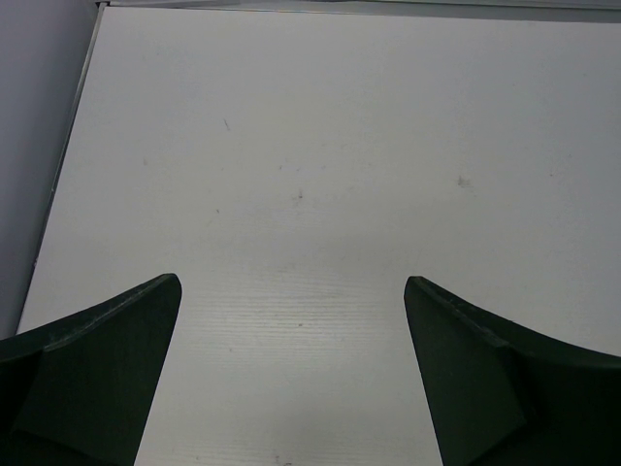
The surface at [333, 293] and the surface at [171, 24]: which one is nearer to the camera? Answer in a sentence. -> Out of the surface at [333, 293] and the surface at [171, 24], closest to the camera is the surface at [333, 293].
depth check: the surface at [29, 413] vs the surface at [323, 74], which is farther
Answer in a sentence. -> Of the surface at [29, 413] and the surface at [323, 74], the more distant from the viewpoint is the surface at [323, 74].
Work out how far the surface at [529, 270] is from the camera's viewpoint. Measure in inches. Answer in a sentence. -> The camera sees the surface at [529, 270] at a depth of 16.1 in.
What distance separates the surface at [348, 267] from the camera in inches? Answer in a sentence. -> The camera sees the surface at [348, 267] at a depth of 16.1 in.
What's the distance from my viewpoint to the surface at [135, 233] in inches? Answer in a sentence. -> In camera coordinates, the surface at [135, 233] has a depth of 16.6 in.
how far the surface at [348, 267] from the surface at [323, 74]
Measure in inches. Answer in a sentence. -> A straight line from the surface at [348, 267] to the surface at [323, 74] would be 10.3 in long.
